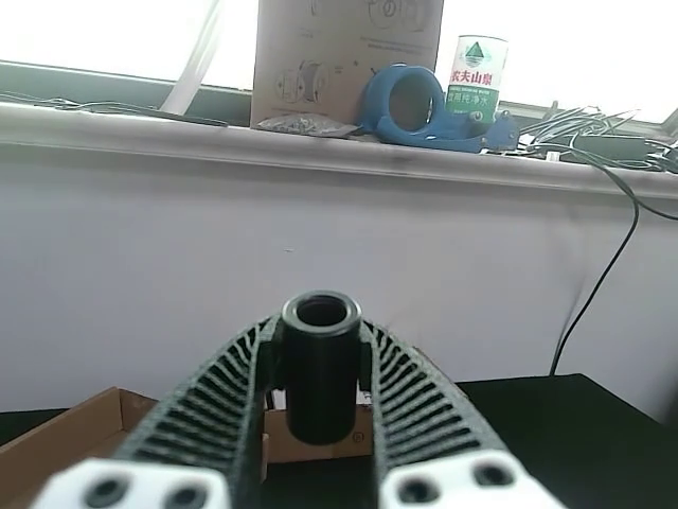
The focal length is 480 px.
Distance of the held sleeve seen at (320, 371) from camera < 2 in? Answer: nope
What's the distance between the held sleeve seen at (320, 371) and pixel (559, 189) (inches)? Answer: about 20.7 in
Let me know the depth of pixel (55, 393). In inches, please. Answer: about 18.2 in
Please compare pixel (559, 189) and pixel (494, 55) and say which is nearer to the camera. Answer: pixel (494, 55)
How distant is pixel (159, 265) from pixel (55, 393) (inches)? Answer: about 6.2 in
Tell me the distance between pixel (307, 263) and pixel (494, 55). In inches, please. Answer: about 10.7 in
